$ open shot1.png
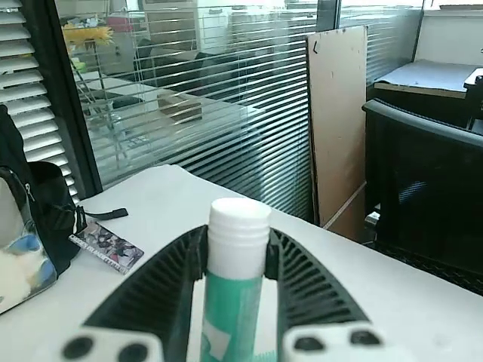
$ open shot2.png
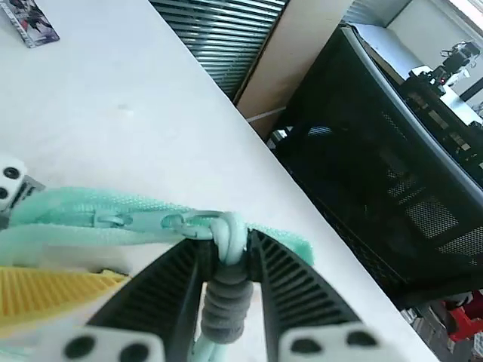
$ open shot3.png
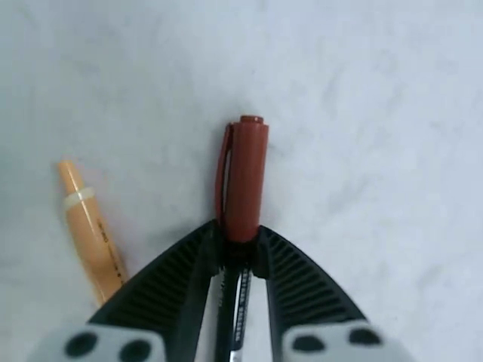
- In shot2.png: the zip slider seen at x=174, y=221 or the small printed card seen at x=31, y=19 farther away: The small printed card.
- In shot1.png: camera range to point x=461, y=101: 1.319 m.
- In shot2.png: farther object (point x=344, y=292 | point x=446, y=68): Point x=446, y=68.
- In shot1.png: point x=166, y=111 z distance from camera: 0.785 m.
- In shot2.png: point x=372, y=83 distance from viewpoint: 0.507 m.
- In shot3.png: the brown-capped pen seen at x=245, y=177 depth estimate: 0.122 m.
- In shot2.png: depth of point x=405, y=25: 1.739 m.
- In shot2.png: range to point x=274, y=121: 1.590 m.
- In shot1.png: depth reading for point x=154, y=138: 0.782 m.
